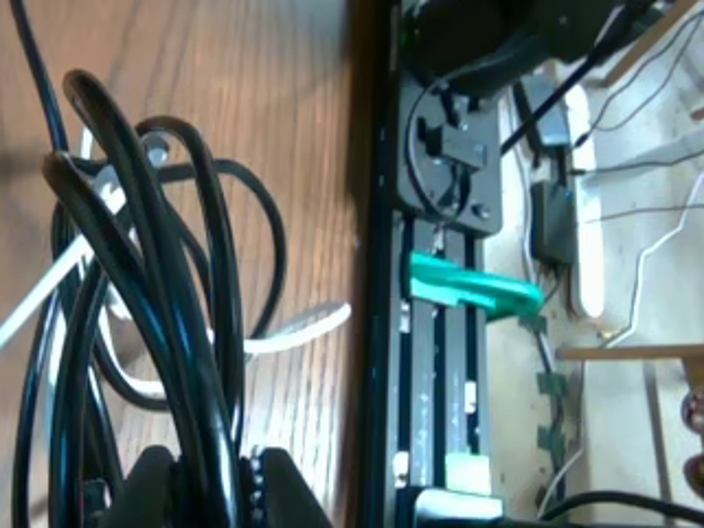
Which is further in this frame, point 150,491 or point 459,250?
point 459,250

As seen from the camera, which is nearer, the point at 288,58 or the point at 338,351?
the point at 338,351

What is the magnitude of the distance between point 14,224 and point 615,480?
173.1 cm

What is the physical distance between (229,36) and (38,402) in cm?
20.8

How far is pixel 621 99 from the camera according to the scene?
2321mm

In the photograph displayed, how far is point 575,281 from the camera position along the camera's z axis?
73.71 inches

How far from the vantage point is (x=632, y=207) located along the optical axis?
2.165 metres

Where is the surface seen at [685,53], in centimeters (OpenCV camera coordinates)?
(112.6, -73.0, 266.6)

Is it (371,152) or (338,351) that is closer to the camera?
(338,351)

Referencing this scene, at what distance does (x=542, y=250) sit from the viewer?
6.051 ft

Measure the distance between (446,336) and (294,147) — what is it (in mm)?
119

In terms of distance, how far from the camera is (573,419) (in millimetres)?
1743

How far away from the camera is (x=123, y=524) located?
68 mm

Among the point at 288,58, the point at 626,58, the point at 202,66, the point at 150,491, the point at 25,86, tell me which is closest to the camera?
the point at 150,491

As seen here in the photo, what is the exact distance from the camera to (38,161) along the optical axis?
0.280 metres

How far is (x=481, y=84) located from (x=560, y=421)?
57.47 inches

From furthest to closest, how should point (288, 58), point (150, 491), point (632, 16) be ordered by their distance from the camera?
point (288, 58), point (632, 16), point (150, 491)

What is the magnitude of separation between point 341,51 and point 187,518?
1.160 ft

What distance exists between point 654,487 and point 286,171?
5.691ft

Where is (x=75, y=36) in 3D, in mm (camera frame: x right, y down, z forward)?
(-126, -105, 307)

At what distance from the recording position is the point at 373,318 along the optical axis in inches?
13.83

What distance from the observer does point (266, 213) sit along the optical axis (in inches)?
13.42

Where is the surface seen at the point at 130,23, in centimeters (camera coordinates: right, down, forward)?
(-10.6, -11.6, 32.6)
